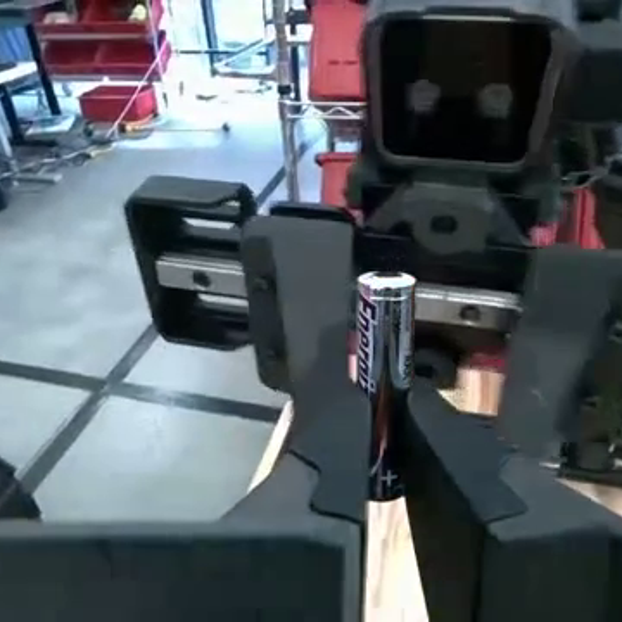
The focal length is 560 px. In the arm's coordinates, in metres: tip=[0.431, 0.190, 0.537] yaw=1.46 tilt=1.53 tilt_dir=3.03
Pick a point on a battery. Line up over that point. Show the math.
Battery: at (384, 301)
Going straight down, the gripper lands at: (387, 414)
Error right in the picture ≈ 0.001 m
Error up in the picture ≈ 0.004 m
Picture right, in the arm's axes = (cos(yaw), sin(yaw)) = (cos(1.46), sin(1.46)) = (0.111, 0.994)
Picture up, in the arm's axes = (-sin(yaw), cos(yaw)) = (-0.994, 0.111)
Move = error right × picture right + error up × picture up = 0.001 × (0.111, 0.994) + 0.004 × (-0.994, 0.111) = (-0.004, 0.001) m
Goal = tip + move = (0.431, 0.190) + (-0.004, 0.001) = (0.427, 0.191) m
Length of the move = √((-0.004)² + 0.001²) = 0.004 m
Lined up already (within 0.02 m)? 0.004 < 0.02, so yes
